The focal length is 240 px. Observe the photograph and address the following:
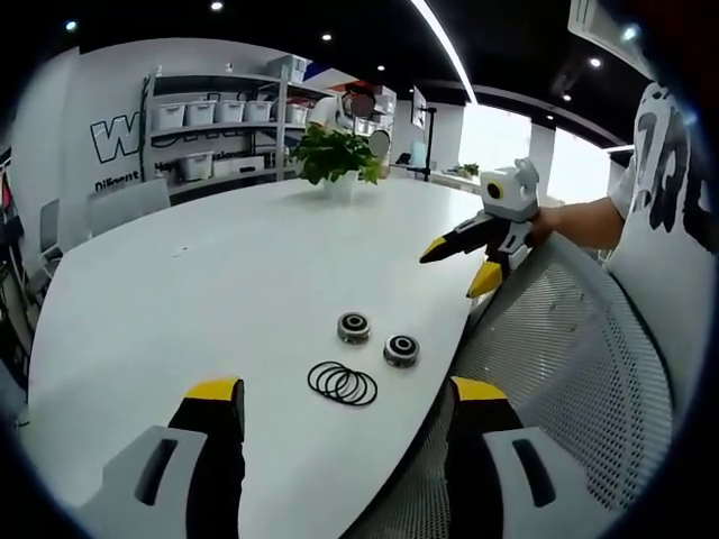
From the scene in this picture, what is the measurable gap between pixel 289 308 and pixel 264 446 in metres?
0.205

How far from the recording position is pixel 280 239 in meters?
0.551

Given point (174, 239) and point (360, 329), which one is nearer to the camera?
point (360, 329)

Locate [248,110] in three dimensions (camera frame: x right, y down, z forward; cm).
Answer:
(-103.7, -159.1, 176.0)

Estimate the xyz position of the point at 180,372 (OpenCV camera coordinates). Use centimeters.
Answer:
(-20.7, 11.7, 20.8)

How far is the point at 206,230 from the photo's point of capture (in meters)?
0.585

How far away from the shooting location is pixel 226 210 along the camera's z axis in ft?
2.484

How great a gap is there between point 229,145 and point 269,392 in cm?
298.4

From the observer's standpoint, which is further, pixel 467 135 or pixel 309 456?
pixel 467 135

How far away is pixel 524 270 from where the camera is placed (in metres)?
0.287

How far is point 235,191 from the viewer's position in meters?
1.058

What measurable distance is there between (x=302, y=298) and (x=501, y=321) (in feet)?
0.979

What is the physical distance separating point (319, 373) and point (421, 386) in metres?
0.115

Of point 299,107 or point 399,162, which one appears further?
point 299,107

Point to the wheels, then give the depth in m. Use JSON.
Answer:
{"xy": [354, 328], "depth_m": 0.287}

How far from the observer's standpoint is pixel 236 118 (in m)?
1.712

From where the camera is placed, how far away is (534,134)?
335.4 cm

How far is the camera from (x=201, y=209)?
0.783m
